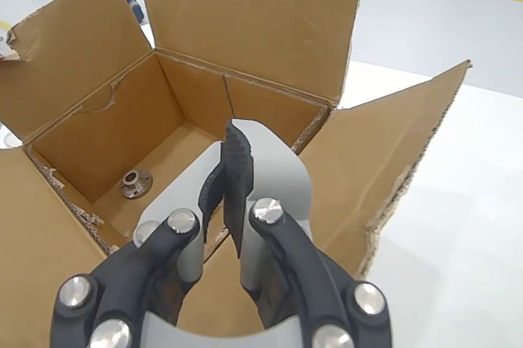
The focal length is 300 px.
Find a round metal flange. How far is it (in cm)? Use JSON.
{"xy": [134, 182], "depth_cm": 46.9}
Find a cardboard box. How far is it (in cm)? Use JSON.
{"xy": [249, 39], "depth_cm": 31.6}
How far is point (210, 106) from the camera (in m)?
0.448
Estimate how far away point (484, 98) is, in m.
0.438
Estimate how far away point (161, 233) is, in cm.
8.2
